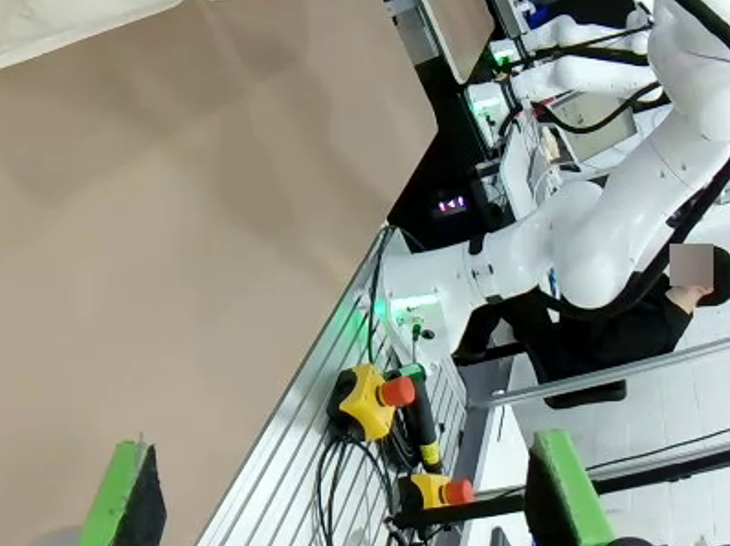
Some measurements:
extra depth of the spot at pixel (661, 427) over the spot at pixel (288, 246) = 249.6 cm.
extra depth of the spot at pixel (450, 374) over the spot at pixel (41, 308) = 92.6 cm.
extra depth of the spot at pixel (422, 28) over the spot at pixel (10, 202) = 165.3 cm.
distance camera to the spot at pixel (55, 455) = 32.9 cm.
